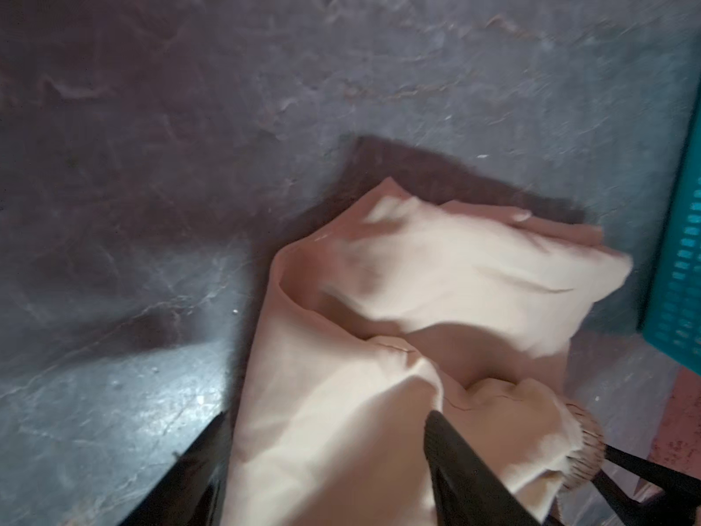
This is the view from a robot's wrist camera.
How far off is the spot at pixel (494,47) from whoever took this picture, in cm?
15.1 cm.
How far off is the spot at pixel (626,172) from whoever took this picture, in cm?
25.2 cm.
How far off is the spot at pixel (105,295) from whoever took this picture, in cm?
9.1 cm.
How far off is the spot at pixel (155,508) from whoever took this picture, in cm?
5.8 cm.
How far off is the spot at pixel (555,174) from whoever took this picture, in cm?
20.3 cm.
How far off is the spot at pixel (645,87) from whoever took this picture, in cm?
23.5 cm.
